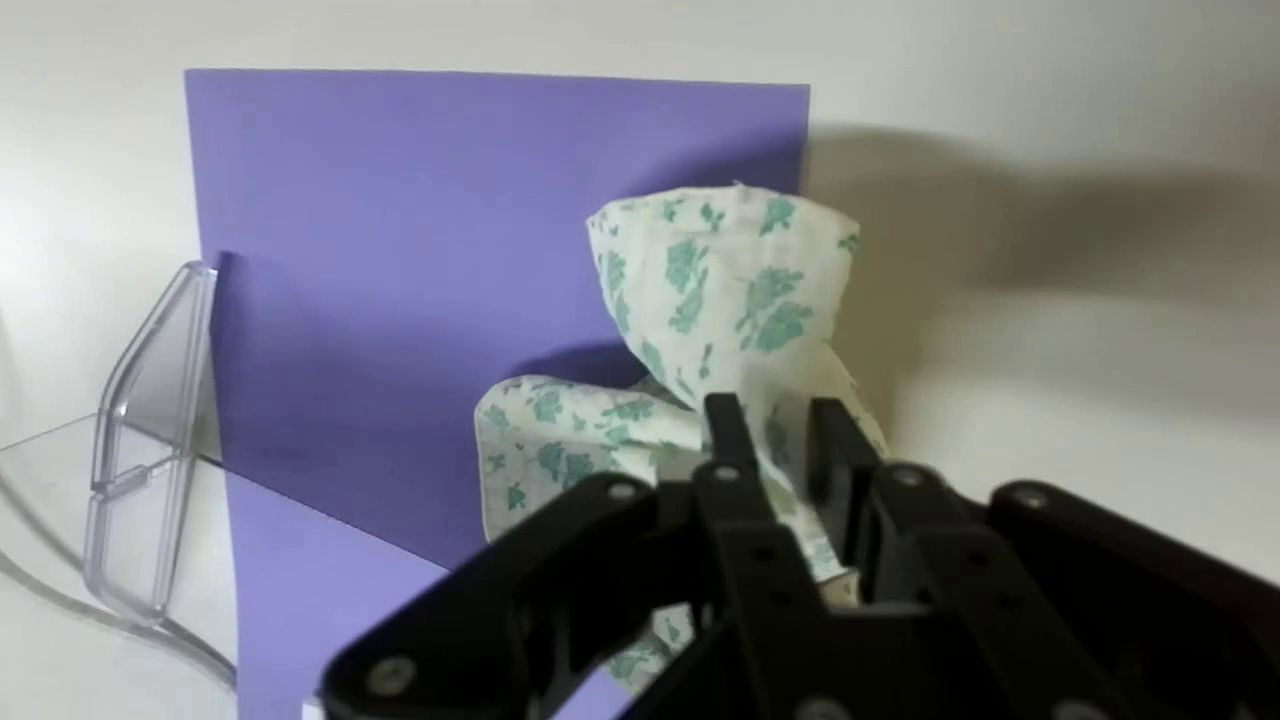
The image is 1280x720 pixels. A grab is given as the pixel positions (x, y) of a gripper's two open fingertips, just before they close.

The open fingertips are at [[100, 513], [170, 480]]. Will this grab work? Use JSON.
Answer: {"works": false, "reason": "slips"}

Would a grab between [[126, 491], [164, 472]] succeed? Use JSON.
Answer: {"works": false, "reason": "finger_hits_object"}

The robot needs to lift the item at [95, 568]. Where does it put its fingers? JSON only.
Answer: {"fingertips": [[83, 482], [186, 520]]}

